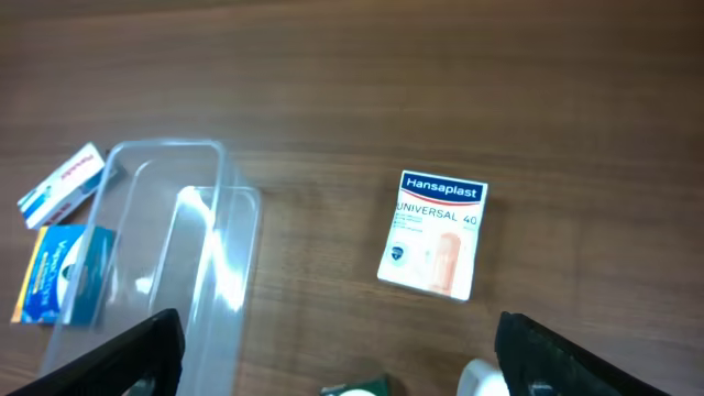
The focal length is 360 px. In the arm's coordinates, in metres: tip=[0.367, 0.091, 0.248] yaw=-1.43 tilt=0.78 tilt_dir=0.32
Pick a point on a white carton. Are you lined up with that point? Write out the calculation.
White carton: pixel (426, 264)
Where the gripper would land if it went straight down: (397, 322)
Error right in the image ≈ 0.029 m
Error up in the image ≈ 0.047 m
Image right, in the arm's axes = (cos(yaw), sin(yaw)) = (cos(-1.43), sin(-1.43)) = (0.140, -0.990)
Image up, in the arm's axes = (-sin(yaw), cos(yaw)) = (0.990, 0.140)
Move = error right · image right + error up · image up = 0.029 · (0.140, -0.990) + 0.047 · (0.990, 0.140) = (0.051, -0.022) m
Target = tip + move = (0.367, 0.091) + (0.051, -0.022) = (0.418, 0.069) m
Length of the move = √(0.051² + (-0.022)²) = 0.056 m
Lined up (within 0.02 m)? 0.056 ≥ 0.02, so no
